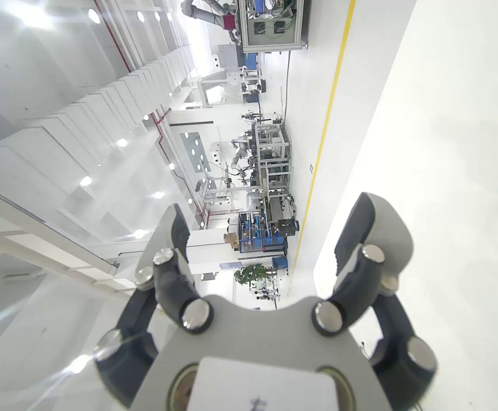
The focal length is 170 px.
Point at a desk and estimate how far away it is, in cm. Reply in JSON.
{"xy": [448, 136], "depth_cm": 18.9}
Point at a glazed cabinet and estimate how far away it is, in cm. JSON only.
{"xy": [272, 23], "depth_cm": 240.9}
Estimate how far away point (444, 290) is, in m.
0.21
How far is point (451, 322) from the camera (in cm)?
20.5
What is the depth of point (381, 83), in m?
1.14
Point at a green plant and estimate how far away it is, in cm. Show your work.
Pixel: (253, 274)
Endpoints: (236, 281), (265, 267)
Size in pixels = √((265 − 236)² + (281 − 267)²) = 32 px
Actual size ≈ 104.2 cm
Distance = focal length × actual size ÷ size in pixels = 170 × 104.2 ÷ 32 = 553.6 cm
